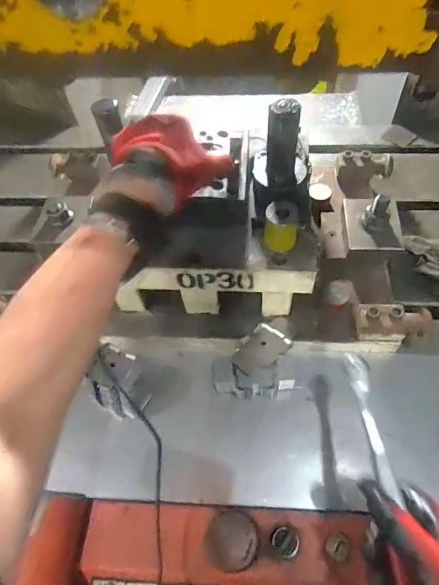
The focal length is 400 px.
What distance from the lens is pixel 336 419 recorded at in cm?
51.8

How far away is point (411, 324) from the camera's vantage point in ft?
1.717

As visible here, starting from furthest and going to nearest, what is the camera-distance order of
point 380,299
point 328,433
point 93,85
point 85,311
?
point 93,85
point 380,299
point 328,433
point 85,311

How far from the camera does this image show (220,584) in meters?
0.438

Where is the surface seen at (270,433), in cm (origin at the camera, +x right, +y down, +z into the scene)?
(6.7, 18.3, 52.0)

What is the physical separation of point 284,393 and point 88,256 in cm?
33.3

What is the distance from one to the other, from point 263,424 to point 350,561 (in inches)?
6.86

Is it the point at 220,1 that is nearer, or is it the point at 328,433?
the point at 220,1

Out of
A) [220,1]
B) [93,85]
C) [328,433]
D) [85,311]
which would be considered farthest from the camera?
[93,85]

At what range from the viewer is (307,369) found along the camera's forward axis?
1.845 feet

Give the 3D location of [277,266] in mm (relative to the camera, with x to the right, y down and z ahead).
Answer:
(72, -33, 498)

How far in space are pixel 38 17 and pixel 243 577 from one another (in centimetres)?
51.9

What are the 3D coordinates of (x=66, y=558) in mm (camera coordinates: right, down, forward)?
(-174, 304, 465)

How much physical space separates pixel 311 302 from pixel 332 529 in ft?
0.910

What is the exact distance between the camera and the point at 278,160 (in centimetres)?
49.0

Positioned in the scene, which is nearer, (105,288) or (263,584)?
(105,288)

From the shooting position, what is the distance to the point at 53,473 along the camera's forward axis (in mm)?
493

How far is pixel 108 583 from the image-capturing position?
0.464 meters

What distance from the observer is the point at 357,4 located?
5.69 inches

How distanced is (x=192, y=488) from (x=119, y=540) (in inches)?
3.88

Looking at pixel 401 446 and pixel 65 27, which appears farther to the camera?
pixel 401 446

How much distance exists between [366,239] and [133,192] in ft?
1.213

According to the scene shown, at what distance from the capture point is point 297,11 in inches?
5.79
